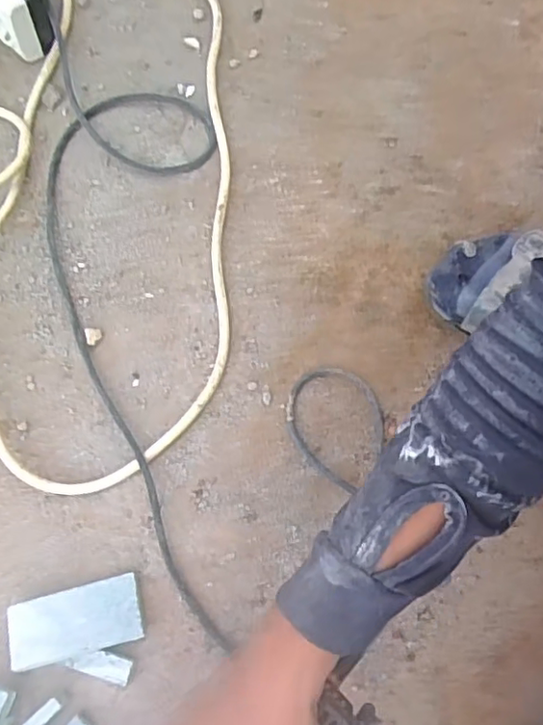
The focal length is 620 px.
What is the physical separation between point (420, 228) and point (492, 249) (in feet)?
0.255

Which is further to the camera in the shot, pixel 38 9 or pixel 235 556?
pixel 38 9

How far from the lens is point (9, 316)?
1.916 feet

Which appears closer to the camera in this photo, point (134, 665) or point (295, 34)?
point (134, 665)

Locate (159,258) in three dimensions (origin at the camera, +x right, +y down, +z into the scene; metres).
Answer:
(-0.104, -0.093, 0.597)

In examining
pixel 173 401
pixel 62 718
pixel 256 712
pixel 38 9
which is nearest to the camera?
pixel 256 712

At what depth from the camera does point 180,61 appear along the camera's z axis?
669mm

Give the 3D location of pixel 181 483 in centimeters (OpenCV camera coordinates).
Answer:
(-7.6, 10.5, 51.5)

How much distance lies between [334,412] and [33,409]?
26.4 centimetres

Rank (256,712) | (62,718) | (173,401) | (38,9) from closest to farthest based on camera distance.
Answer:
(256,712) < (62,718) < (173,401) < (38,9)

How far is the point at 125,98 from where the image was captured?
0.658m

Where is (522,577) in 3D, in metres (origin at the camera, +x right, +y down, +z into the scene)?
(0.203, 0.175, 0.475)

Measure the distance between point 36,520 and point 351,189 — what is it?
0.417 m

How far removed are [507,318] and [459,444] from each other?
6.0 cm

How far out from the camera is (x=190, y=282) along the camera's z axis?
1.921 feet

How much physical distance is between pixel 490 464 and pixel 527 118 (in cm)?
49.6

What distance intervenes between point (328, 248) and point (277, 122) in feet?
0.489

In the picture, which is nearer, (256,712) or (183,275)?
(256,712)

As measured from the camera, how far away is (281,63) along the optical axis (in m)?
0.668

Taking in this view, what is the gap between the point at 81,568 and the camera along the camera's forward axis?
0.492 m

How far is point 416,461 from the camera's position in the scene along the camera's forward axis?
0.272m

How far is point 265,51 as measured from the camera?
2.192ft

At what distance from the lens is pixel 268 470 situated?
0.517m
